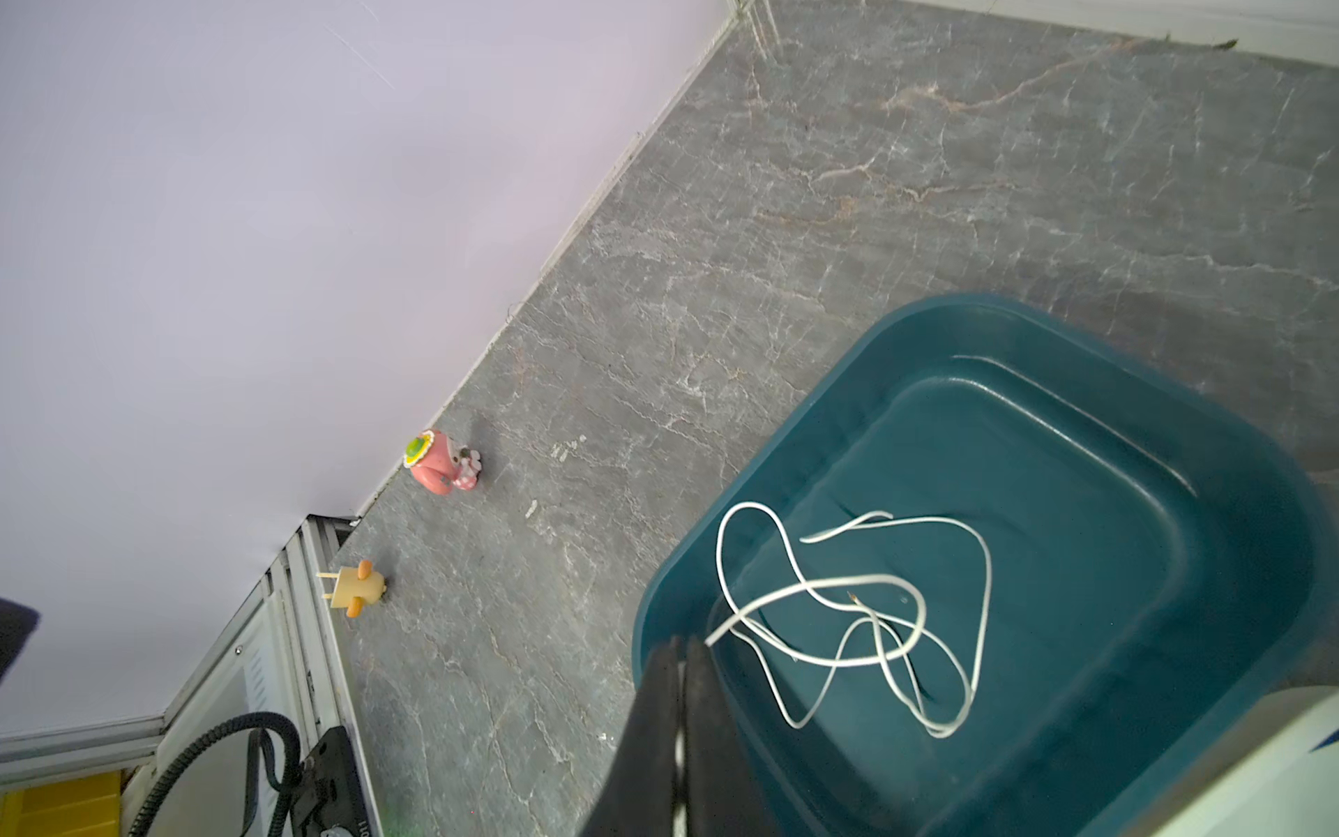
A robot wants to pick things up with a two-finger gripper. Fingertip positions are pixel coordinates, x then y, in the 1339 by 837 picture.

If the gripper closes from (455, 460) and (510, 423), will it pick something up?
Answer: No

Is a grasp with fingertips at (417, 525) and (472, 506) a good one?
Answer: No

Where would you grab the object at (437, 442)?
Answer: [[428, 500], [470, 428]]

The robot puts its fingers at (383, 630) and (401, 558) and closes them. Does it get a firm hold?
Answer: No

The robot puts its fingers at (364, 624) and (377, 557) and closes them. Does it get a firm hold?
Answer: Yes

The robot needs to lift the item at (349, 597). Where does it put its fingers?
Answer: [[358, 639], [387, 541]]

